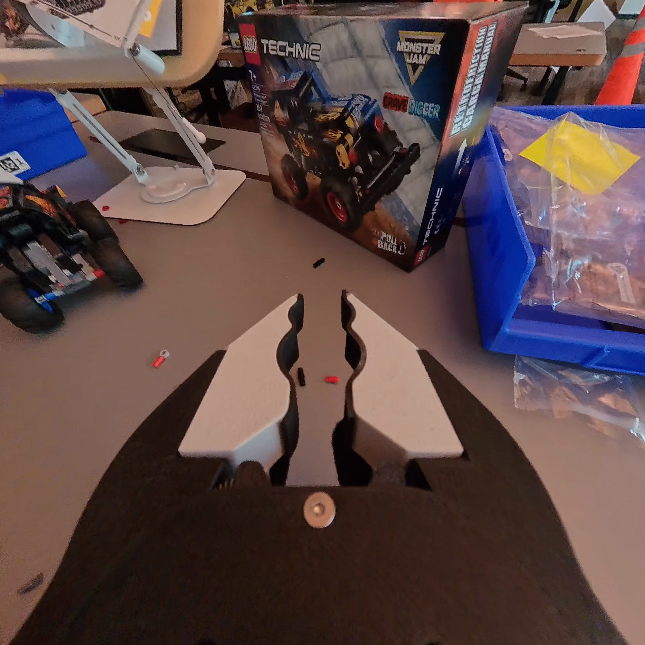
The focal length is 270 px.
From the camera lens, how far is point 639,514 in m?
0.163

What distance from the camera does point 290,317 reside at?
0.112 m

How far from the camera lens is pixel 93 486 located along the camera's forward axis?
0.193 meters

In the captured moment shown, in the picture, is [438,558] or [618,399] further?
[618,399]

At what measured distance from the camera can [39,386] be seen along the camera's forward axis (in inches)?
9.69

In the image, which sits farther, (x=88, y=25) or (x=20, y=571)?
(x=88, y=25)

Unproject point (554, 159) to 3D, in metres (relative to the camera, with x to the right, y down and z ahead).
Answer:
(0.207, -0.145, 0.242)

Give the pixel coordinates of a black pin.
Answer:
(301,377)

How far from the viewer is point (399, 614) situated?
0.126 feet

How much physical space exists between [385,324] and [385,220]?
0.209 meters

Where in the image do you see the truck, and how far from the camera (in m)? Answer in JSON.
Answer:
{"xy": [52, 251], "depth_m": 0.254}

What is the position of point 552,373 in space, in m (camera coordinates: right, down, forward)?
(0.174, 0.039, 0.205)

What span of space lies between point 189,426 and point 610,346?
24.6 centimetres

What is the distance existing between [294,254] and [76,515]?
0.296 m

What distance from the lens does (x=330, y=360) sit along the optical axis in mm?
243

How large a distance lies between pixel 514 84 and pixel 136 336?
4.371 meters

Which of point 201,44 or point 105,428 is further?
point 201,44

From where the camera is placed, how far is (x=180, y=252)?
357 millimetres

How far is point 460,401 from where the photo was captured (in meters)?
0.075

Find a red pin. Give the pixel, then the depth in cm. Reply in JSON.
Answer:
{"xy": [331, 379], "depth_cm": 22.6}
